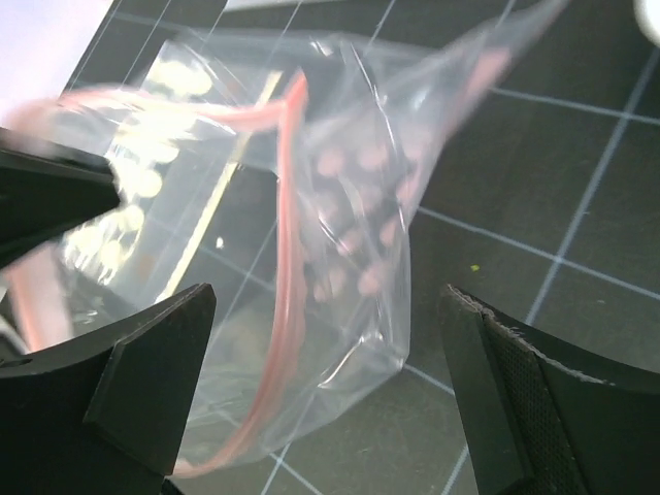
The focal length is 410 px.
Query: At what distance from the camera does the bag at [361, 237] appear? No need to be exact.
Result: That's 12 in.
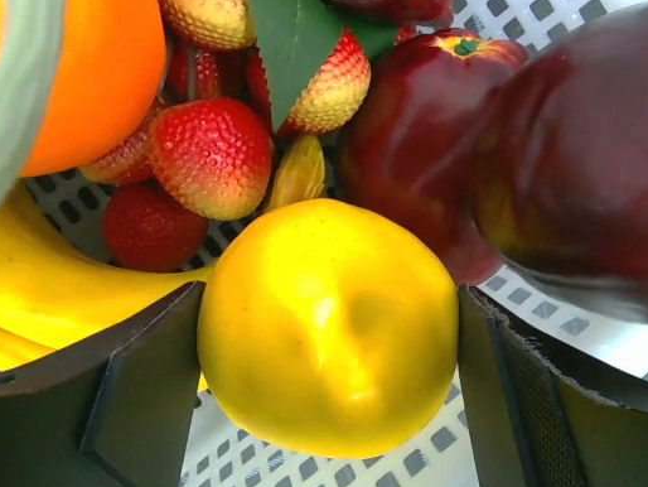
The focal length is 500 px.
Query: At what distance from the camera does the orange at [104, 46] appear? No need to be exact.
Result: That's 4 in.
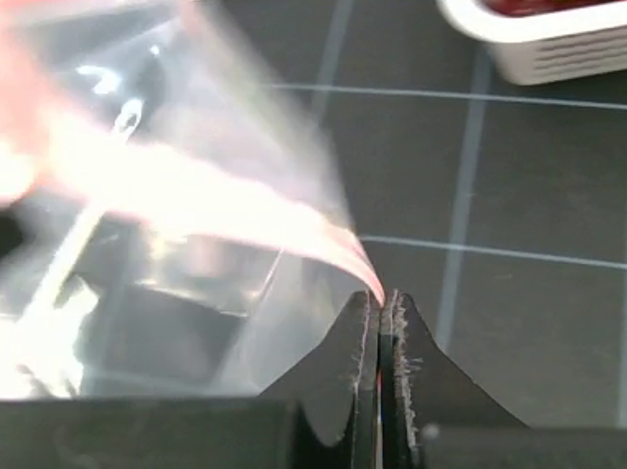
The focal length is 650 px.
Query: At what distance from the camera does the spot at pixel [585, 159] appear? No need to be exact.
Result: That's 15 in.
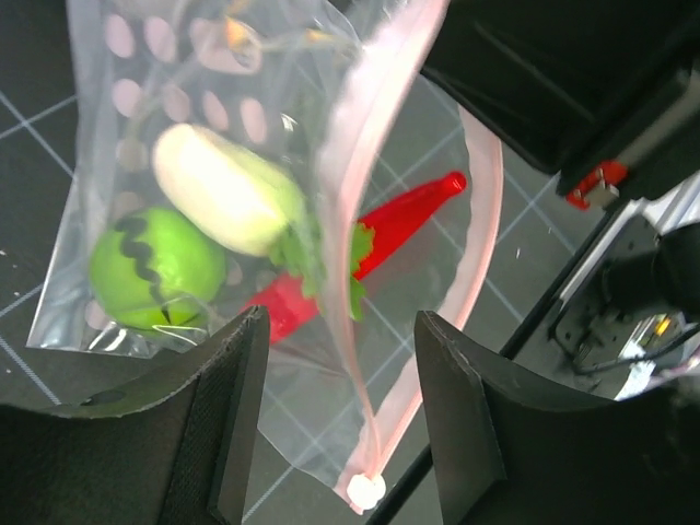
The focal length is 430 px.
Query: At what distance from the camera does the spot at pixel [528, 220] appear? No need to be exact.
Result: That's 17 in.
